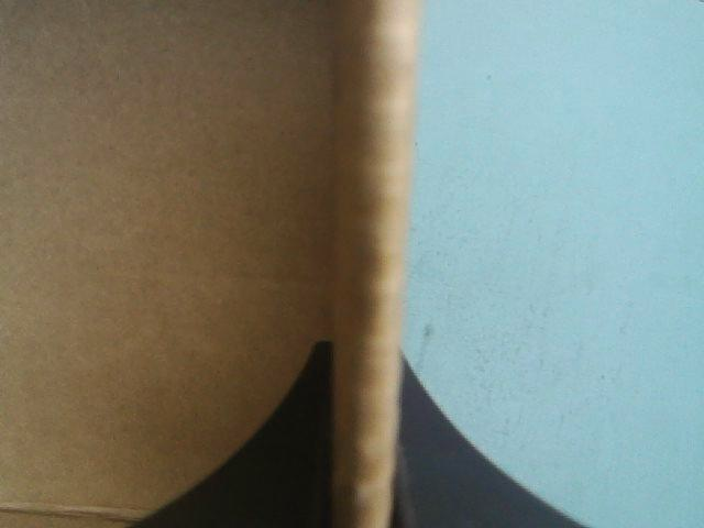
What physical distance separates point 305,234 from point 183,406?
0.200 ft

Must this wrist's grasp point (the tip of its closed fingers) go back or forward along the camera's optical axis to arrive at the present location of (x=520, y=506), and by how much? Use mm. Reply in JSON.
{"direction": "back", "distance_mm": 58}

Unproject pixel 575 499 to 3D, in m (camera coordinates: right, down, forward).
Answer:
(0.153, 0.178, 0.373)

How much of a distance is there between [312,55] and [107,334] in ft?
0.309

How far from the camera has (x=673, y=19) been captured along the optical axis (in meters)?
0.472

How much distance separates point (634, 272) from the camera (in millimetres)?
416

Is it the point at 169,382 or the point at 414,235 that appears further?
the point at 414,235

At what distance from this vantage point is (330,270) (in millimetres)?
152

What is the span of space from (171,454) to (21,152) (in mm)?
93

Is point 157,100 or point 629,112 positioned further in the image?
point 629,112

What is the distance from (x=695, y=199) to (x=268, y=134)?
0.416 metres

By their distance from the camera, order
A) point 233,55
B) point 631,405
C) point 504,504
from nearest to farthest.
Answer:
1. point 504,504
2. point 233,55
3. point 631,405

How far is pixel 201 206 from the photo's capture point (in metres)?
0.145

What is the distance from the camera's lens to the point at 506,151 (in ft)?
1.402

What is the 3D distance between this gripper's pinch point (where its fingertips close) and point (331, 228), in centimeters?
4.4

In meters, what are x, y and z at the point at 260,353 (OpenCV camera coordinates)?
(-0.026, 0.033, 0.155)

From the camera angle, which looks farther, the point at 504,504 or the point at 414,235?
the point at 414,235

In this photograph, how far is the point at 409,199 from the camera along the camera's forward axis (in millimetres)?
409

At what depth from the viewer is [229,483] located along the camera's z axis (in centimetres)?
6.8

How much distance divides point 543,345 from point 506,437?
0.229ft

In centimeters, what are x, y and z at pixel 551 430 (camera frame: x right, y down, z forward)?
(14.0, 13.4, 38.2)

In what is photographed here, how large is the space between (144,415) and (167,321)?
29mm

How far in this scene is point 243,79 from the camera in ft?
0.455

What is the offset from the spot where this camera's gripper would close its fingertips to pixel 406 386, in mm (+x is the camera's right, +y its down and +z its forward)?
(9, -5, -22)

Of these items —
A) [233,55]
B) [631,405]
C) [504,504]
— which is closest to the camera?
[504,504]

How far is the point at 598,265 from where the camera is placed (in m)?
0.414

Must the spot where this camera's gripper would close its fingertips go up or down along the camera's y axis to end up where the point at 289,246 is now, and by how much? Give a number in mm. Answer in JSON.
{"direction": "up", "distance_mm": 30}
